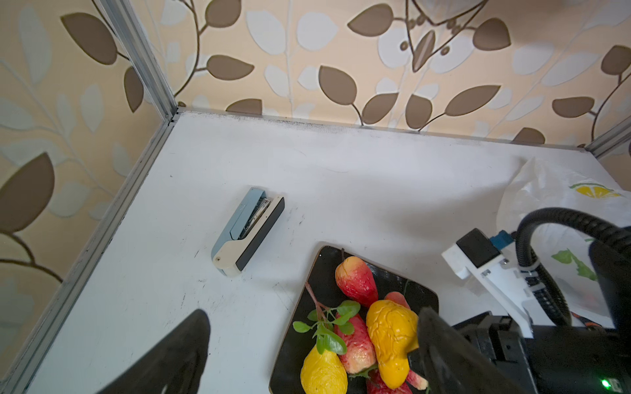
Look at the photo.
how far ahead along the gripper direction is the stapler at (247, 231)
approximately 9.4in
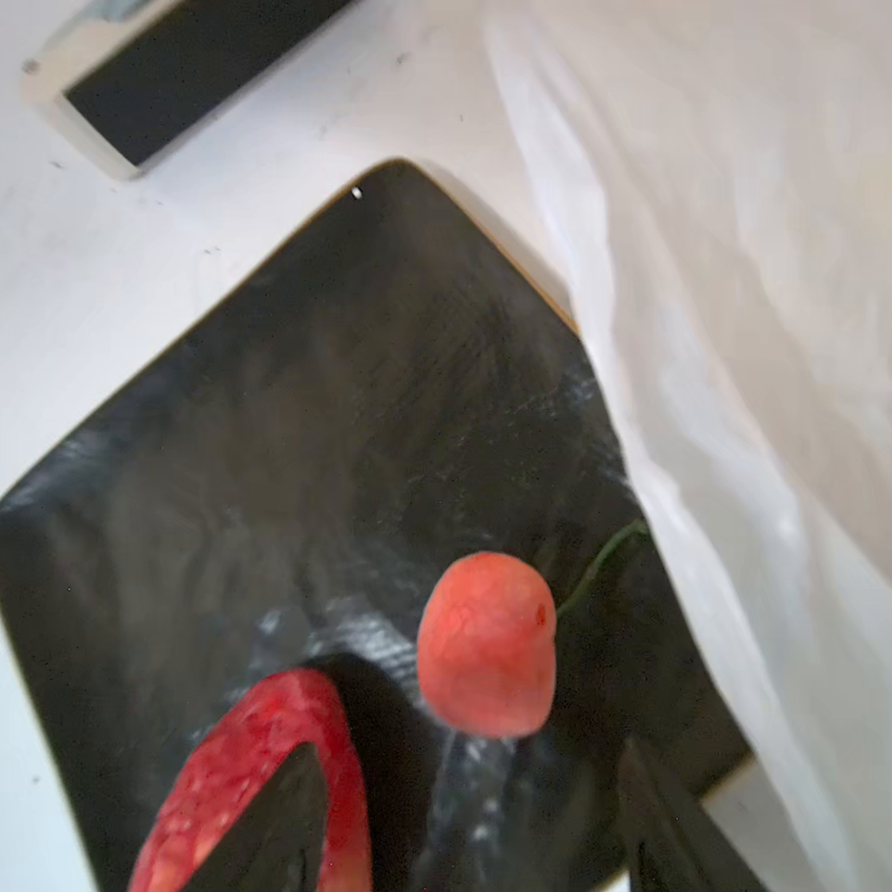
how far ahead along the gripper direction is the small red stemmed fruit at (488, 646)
approximately 1.1in
